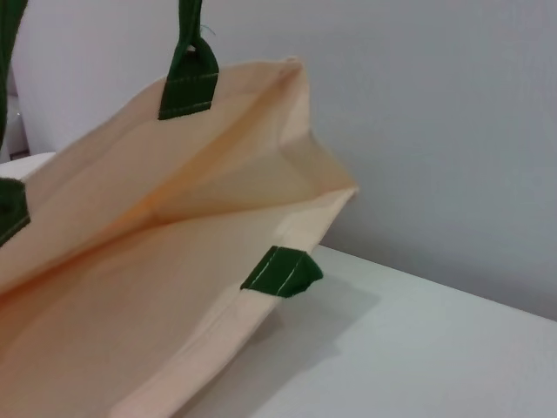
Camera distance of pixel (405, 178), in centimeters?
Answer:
44.4 cm
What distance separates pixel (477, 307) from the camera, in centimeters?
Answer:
38.5 cm
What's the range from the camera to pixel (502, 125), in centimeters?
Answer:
38.2 cm
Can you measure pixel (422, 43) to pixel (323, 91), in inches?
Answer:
4.0 in
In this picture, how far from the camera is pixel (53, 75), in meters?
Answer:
0.739 m
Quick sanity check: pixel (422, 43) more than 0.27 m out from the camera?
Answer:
yes
